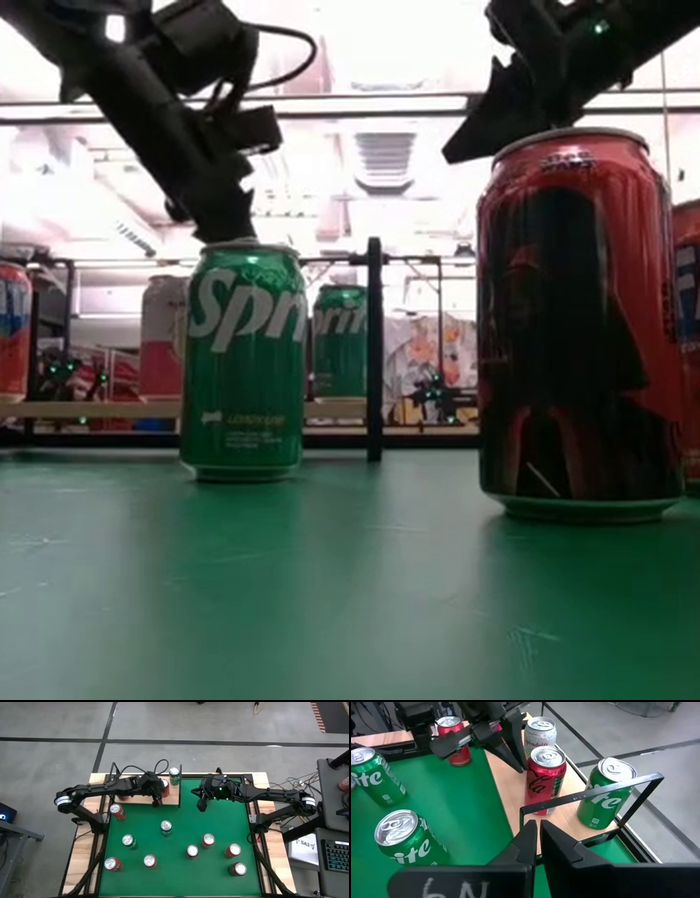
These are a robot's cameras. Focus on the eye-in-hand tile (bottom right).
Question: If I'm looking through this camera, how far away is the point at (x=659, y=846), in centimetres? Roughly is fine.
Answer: about 125 centimetres

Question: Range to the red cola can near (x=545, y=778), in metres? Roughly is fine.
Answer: about 0.27 metres

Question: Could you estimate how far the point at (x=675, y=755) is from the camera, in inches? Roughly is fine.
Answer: about 79 inches

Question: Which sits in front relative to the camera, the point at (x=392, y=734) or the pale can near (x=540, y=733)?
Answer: the pale can near (x=540, y=733)

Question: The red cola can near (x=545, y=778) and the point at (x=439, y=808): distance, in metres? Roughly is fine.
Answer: about 0.27 metres

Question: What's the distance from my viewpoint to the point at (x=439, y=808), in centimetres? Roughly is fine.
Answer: about 41 centimetres

